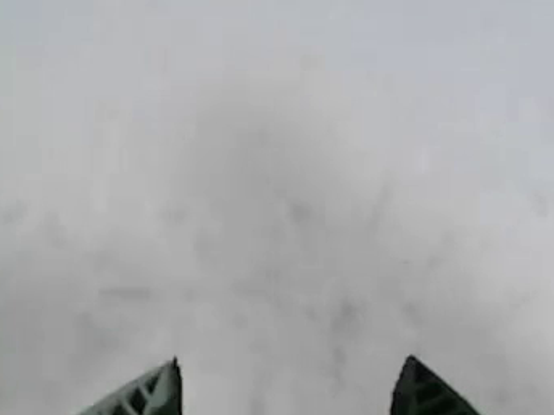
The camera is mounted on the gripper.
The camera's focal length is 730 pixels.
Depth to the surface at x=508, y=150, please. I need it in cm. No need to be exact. 22 cm
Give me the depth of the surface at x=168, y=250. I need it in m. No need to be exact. 0.20 m
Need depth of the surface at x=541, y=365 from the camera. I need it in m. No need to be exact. 0.20 m
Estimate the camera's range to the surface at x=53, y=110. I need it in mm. 208 mm
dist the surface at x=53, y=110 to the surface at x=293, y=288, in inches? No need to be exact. 3 in
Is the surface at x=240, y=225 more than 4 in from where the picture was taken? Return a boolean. true
